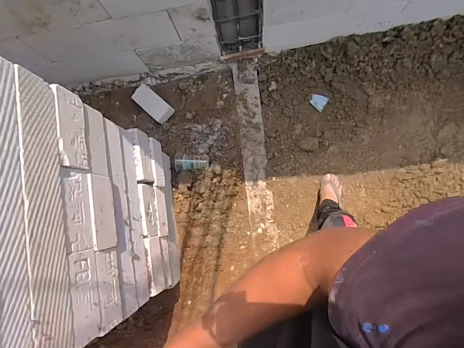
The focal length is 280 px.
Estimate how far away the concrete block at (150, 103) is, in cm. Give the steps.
Endpoints: (136, 89), (169, 118)
Actual size: about 22.2 cm
Size in the image = sqrt((169 - 136)^2 + (118 - 89)^2) = 44 px
Depth = focal length * actual size / size in the image = 280 * 22.2 / 44 = 141.3 cm
